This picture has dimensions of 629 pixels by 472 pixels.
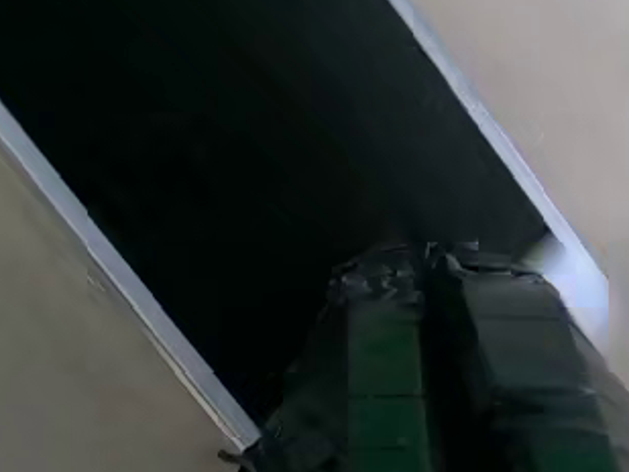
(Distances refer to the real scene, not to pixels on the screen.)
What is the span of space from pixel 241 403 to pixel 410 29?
0.199 feet

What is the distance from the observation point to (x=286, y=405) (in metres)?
0.067

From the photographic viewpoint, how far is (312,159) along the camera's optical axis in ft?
0.356

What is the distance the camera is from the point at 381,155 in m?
0.111

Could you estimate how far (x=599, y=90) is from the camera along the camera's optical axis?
5.23 inches

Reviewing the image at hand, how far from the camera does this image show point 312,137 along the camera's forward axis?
0.109m

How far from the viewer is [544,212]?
12.2cm

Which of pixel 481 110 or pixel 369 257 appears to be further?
pixel 481 110

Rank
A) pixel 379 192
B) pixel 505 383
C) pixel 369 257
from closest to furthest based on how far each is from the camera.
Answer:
pixel 505 383 → pixel 369 257 → pixel 379 192

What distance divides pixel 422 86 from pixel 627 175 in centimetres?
4.0

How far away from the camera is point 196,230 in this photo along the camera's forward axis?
103 millimetres

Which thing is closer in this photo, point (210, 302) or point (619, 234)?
point (210, 302)

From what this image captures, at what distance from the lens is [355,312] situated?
7.4cm

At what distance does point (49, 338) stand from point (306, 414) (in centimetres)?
5.0

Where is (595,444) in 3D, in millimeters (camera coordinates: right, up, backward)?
(21, -15, -60)

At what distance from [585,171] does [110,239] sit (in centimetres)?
7.5

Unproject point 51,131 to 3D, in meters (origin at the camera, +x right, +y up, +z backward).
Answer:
(-0.033, 0.013, -0.103)

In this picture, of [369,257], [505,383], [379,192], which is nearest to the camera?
[505,383]

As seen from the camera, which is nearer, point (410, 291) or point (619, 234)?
point (410, 291)

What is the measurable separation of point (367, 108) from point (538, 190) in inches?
1.20

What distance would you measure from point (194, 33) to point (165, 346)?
0.137ft

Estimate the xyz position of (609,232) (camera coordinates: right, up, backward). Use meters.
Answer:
(0.047, 0.001, -0.128)

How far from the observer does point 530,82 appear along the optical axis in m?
0.129
